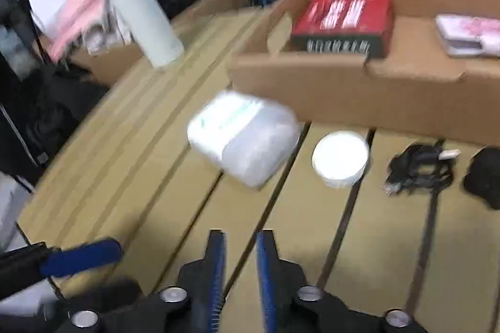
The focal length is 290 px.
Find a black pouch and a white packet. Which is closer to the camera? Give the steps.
Black pouch: at (491, 176), depth: about 13.6 cm
White packet: at (241, 135), depth: about 21.8 cm
Compare the depths: 13.6 < 21.8
Answer: black pouch
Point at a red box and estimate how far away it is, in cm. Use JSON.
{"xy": [344, 19], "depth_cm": 27.8}
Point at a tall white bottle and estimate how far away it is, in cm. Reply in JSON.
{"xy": [139, 7], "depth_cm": 38.4}
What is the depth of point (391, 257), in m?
0.157
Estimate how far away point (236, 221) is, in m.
0.222
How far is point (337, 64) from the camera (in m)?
0.189
